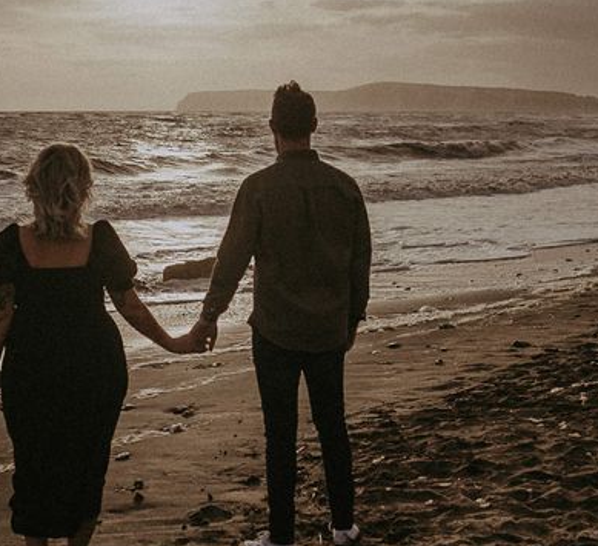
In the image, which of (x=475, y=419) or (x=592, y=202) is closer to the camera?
(x=475, y=419)

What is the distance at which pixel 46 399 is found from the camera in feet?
14.1

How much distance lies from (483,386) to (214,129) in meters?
48.2

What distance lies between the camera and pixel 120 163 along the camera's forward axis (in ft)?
94.1

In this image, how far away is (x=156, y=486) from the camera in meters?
5.56

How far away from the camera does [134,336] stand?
954cm

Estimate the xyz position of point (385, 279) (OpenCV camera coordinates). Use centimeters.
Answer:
(109, 8, 1254)

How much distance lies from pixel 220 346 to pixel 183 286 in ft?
10.3

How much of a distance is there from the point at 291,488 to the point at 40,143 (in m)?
34.2

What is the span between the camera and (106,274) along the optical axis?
434 cm

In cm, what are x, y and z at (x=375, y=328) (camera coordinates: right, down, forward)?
(74, 53, 952)

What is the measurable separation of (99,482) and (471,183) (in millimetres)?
21313

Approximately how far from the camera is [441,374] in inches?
298

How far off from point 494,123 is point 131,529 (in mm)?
54469

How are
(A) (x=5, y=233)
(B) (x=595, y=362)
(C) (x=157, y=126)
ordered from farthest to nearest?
(C) (x=157, y=126) → (B) (x=595, y=362) → (A) (x=5, y=233)

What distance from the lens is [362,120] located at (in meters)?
65.5

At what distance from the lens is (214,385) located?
768 cm

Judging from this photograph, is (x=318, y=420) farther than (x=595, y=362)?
No

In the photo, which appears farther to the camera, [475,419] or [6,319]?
[475,419]

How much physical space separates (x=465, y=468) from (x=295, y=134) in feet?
7.20

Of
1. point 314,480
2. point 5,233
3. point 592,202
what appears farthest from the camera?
point 592,202

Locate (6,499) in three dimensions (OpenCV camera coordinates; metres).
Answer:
(-1.60, 1.24, 5.48)

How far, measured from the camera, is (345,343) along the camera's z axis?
4.63m
